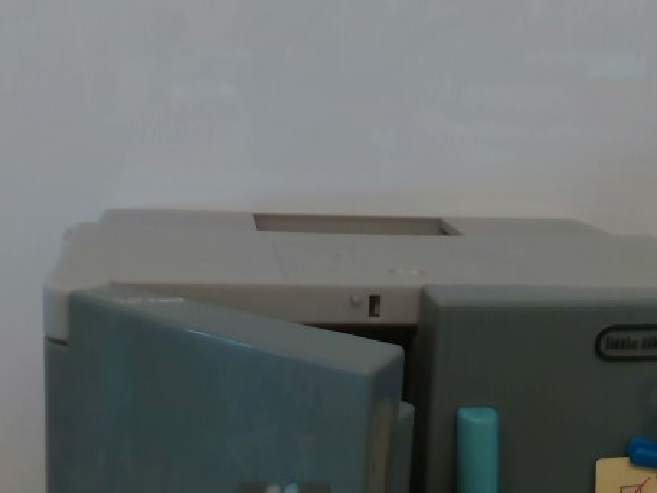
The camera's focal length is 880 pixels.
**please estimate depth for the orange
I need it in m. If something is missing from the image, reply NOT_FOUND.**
NOT_FOUND

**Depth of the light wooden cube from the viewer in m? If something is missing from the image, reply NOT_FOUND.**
NOT_FOUND

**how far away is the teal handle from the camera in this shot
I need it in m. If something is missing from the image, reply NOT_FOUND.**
0.430

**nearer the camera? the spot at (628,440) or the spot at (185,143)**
spot at (628,440)

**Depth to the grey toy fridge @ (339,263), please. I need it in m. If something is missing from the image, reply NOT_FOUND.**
0.479

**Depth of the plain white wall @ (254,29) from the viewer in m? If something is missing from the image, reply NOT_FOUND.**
0.566

